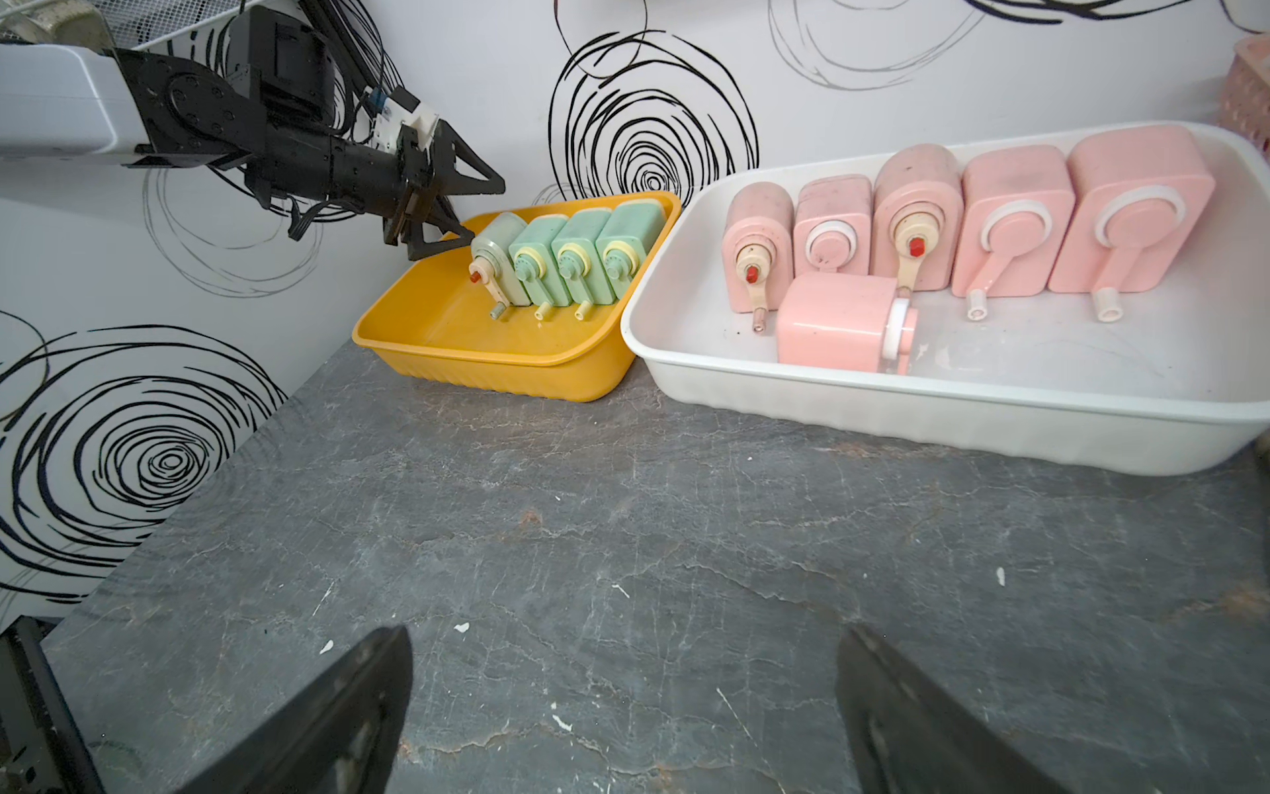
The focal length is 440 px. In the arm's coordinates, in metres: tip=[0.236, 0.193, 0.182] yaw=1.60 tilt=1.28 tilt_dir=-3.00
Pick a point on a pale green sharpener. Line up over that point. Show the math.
Pale green sharpener: pixel (579, 263)
Where the gripper would land: (752, 778)
Gap right in the picture ≈ -0.087 m
Gap up in the picture ≈ 0.377 m
Picture right, in the arm's axes = (cos(yaw), sin(yaw)) = (cos(1.60), sin(1.60)) = (-0.029, 1.000)
Picture up, in the arm's axes = (-sin(yaw), cos(yaw)) = (-1.000, -0.029)
Move = gap right × picture right + gap up × picture up = -0.087 × (-0.029, 1.000) + 0.377 × (-1.000, -0.029) = (-0.374, -0.098) m
Goal = tip + move = (0.236, 0.193) + (-0.374, -0.098) = (-0.138, 0.095) m
Length of the move = √((-0.374)² + (-0.098)²) = 0.387 m
Lined up before the move (within 0.02 m)? 0.387 ≥ 0.02, so no
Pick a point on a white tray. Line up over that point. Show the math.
White tray: pixel (1078, 376)
Where the gripper would land: (752, 778)
Gap right in the picture ≈ 0.236 m
Gap up in the picture ≈ 0.175 m
Picture right, in the arm's axes = (cos(yaw), sin(yaw)) = (cos(1.60), sin(1.60)) = (-0.029, 1.000)
Picture up, in the arm's axes = (-sin(yaw), cos(yaw)) = (-1.000, -0.029)
Move = gap right × picture right + gap up × picture up = 0.236 × (-0.029, 1.000) + 0.175 × (-1.000, -0.029) = (-0.182, 0.231) m
Goal = tip + move = (0.236, 0.193) + (-0.182, 0.231) = (0.054, 0.424) m
Length of the move = √((-0.182)² + 0.231²) = 0.294 m
Lined up before the move (within 0.02 m)? 0.294 ≥ 0.02, so no
